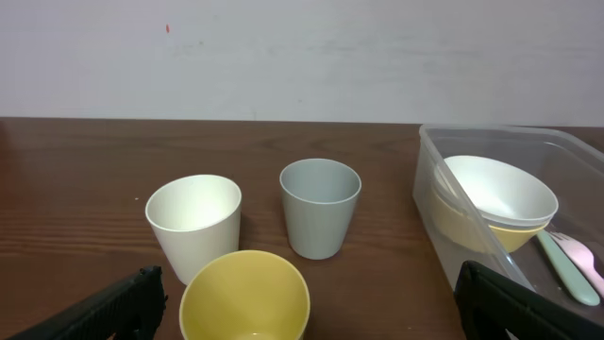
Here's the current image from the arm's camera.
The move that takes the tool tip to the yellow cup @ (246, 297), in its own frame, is 4.2cm left, 11.3cm down and 9.2cm forward.
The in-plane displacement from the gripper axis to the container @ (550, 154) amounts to 29.4cm right and 6.9cm down.
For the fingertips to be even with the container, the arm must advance 26.3cm.
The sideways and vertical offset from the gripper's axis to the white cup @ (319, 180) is 1.6cm right and 8.1cm down.
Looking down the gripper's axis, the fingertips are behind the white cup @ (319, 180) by 21.8cm.
